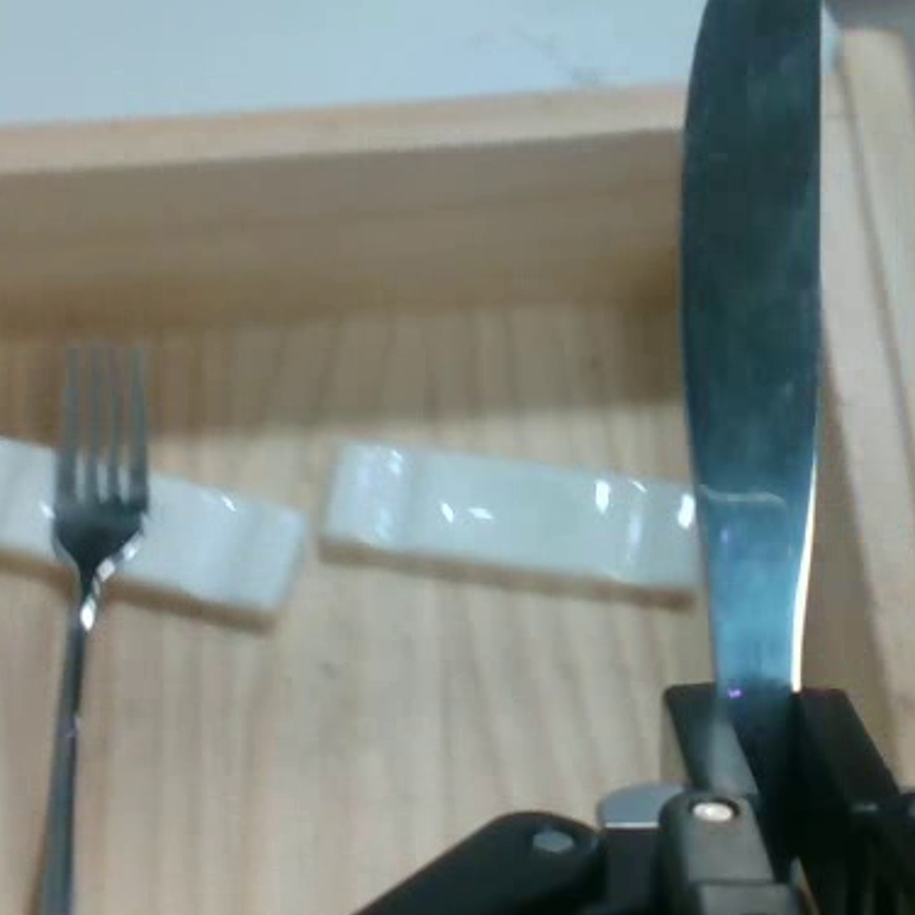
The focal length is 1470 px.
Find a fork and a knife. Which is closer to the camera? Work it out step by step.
Fork: at (100, 468), depth ≈ 45.0 cm
Knife: at (753, 100), depth ≈ 17.8 cm
Depths: 17.8 < 45.0
Closer: knife
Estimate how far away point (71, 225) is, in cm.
42.4
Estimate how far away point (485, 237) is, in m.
0.444
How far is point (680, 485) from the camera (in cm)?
45.0
